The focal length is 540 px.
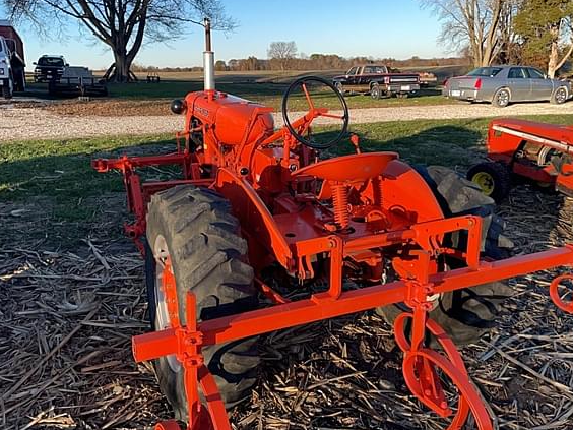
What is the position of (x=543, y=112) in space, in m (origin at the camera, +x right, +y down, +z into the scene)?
(8.97, -3.59, 19.10)

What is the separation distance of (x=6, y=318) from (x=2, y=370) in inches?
26.2

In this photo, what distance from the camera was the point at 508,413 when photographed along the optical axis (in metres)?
3.03

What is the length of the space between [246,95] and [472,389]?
23.3 meters

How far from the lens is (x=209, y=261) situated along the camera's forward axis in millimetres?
2481

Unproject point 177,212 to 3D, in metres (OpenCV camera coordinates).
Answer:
(-0.55, -0.01, 2.72)

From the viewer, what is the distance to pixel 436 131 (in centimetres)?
1285

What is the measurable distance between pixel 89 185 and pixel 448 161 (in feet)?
19.3

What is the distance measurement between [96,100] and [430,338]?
890 inches

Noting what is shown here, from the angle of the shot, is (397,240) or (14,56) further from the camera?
(14,56)

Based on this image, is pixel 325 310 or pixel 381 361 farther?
pixel 381 361

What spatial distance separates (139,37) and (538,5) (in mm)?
26080

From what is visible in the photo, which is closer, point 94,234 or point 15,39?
point 94,234

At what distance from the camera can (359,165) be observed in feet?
8.97

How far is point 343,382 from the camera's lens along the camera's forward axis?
3.22m

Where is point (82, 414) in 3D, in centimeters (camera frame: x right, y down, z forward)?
(-110, 107, 291)

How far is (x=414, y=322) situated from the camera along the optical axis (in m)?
2.60

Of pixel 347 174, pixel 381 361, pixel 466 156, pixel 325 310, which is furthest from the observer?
pixel 466 156

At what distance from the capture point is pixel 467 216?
9.65 feet

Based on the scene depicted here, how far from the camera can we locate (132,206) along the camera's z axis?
5.20m

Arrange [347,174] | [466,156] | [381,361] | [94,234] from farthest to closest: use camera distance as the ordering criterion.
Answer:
1. [466,156]
2. [94,234]
3. [381,361]
4. [347,174]

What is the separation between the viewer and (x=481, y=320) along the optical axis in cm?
327

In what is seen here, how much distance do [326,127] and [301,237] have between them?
36.4ft
